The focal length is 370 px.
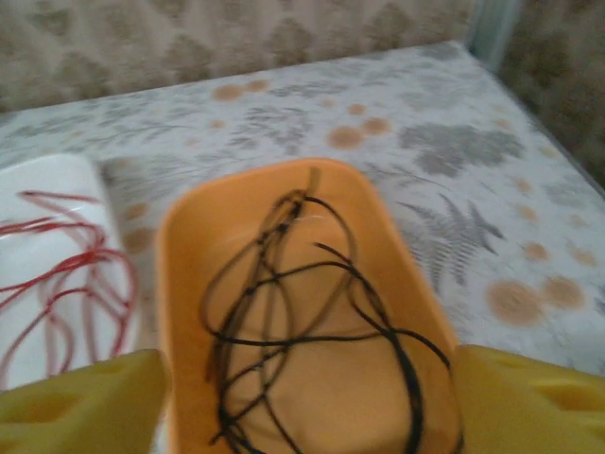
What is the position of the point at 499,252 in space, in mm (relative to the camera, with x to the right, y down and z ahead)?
(166, 22, 313)

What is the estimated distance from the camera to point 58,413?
0.236 feet

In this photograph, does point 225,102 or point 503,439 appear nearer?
point 503,439

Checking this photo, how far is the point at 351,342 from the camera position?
10.66 inches

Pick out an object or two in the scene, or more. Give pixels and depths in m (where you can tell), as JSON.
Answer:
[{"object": "black cable", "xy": [287, 220]}, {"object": "orange tray", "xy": [181, 246], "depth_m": 0.288}]

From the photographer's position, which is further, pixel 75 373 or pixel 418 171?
pixel 418 171

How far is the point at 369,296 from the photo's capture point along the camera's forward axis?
0.285 m

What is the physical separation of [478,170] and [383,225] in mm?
176

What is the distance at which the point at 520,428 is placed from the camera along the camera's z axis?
67 millimetres

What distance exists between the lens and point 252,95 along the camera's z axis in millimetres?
481

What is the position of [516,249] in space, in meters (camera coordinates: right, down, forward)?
(0.181, 0.019, 0.314)

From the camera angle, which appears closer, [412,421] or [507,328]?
[412,421]

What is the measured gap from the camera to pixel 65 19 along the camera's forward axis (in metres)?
0.439

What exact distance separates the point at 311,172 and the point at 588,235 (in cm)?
24.7

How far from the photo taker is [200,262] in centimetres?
31.5

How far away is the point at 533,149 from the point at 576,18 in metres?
0.160

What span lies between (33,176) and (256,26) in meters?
0.325

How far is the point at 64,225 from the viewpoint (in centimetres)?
35.5
